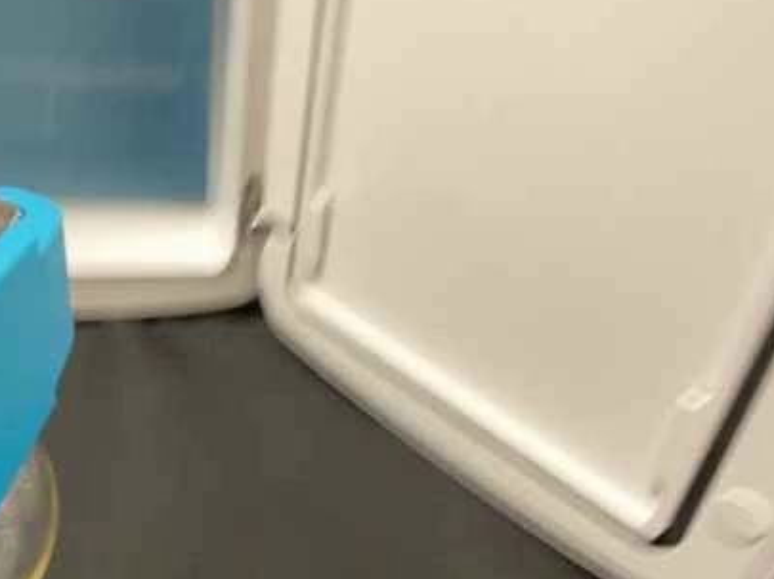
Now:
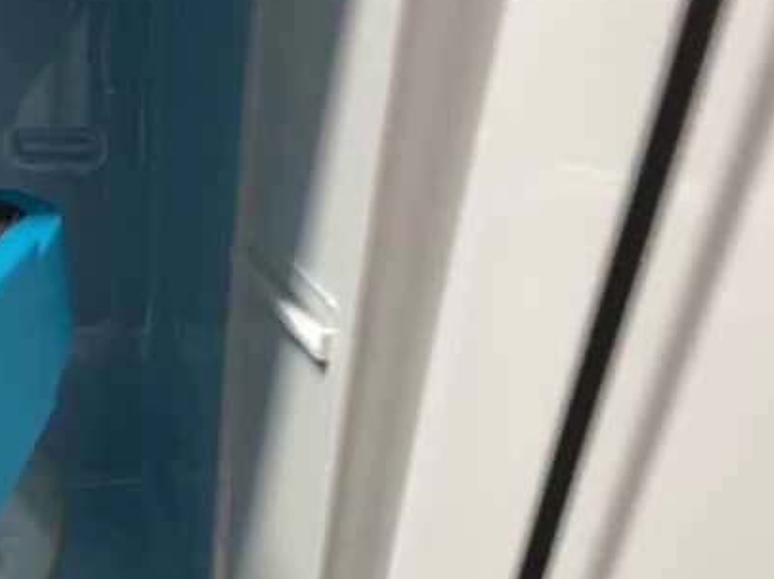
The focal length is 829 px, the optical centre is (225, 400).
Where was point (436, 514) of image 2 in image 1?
[294, 0]
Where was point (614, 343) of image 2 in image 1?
out of view
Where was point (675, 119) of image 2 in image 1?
out of view
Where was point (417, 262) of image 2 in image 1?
out of view
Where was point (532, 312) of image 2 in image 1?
out of view
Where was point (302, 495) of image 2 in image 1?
[242, 17]
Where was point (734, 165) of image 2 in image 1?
out of view
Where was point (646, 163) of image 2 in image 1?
out of view
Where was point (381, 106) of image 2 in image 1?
out of view
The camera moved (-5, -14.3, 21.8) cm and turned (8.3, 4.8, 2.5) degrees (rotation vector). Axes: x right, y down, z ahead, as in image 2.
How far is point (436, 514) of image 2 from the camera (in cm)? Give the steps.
In image 1: (294, 0)
Lens distortion: small
Corrected for the turn = (294, 0) rotated by (-8.3, -4.8, -2.5) degrees = (208, 139)
Parallax in y = 139 - 514 = -375 px
Pixels from centre = 139 - 400 = -261 px
Depth = (focal length × move down - pixels from centre × move ahead) / parallax = (829 × (-14.3) - (-261) × 21.8) / (-375) = (-11854.7 - (-5689.8)) / (-375) = -6164.9 / (-375) = 16.4 cm
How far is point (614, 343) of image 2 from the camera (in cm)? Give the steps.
In image 1: out of view, so can't triangulate
Depth ≈ 13.0 cm
